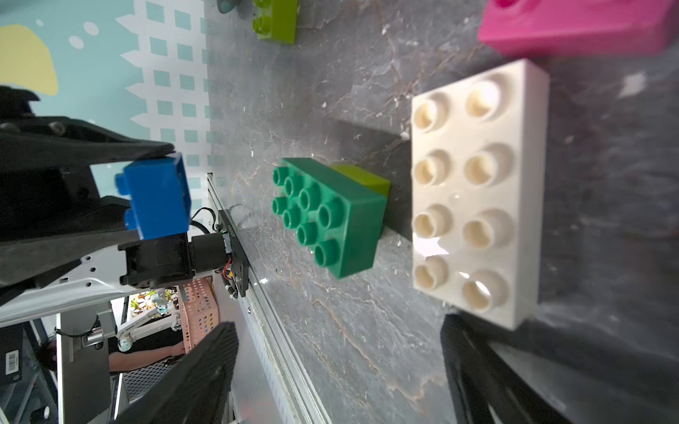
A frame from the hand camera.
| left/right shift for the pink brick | right: 44 mm |
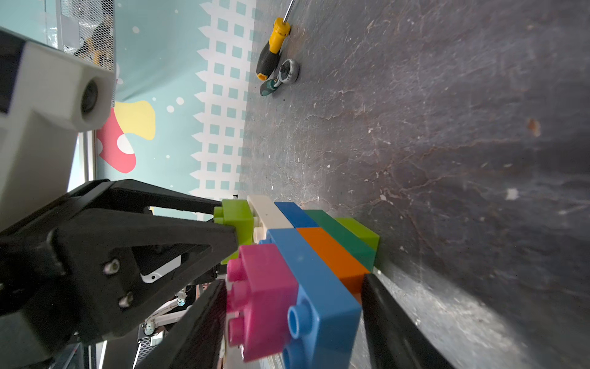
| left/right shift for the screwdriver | left: 39 mm |
